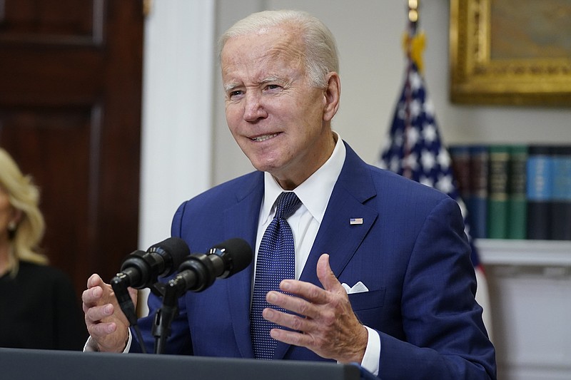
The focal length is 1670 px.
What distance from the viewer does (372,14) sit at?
7.95 metres

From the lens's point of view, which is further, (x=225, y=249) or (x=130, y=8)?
(x=130, y=8)

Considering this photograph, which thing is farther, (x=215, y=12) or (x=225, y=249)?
(x=215, y=12)

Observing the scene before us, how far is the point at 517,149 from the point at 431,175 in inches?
16.1

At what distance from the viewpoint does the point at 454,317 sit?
3.72 meters

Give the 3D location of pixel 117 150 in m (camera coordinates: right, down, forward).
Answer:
(-0.83, -0.19, 8.21)

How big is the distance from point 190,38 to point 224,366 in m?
5.49

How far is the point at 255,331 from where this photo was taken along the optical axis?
400 cm

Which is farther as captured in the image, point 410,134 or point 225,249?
point 410,134

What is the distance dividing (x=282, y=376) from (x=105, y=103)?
5.83m

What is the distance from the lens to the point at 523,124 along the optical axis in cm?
773

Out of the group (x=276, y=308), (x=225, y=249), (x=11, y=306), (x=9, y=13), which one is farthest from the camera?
(x=9, y=13)

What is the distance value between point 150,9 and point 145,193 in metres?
0.89

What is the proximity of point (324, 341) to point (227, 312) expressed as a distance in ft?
3.24

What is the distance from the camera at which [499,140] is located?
775 cm

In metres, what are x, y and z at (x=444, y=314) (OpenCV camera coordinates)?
(0.36, 0.28, 3.75)

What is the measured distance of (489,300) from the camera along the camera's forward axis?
7762 mm

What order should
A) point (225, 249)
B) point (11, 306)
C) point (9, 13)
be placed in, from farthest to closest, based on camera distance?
point (9, 13)
point (11, 306)
point (225, 249)

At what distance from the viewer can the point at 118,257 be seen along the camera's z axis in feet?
26.7

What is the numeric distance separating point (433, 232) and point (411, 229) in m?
0.07

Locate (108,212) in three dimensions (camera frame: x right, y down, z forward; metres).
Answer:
(-0.87, 0.11, 8.21)

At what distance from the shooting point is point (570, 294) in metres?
7.71

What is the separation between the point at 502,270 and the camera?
7734 mm
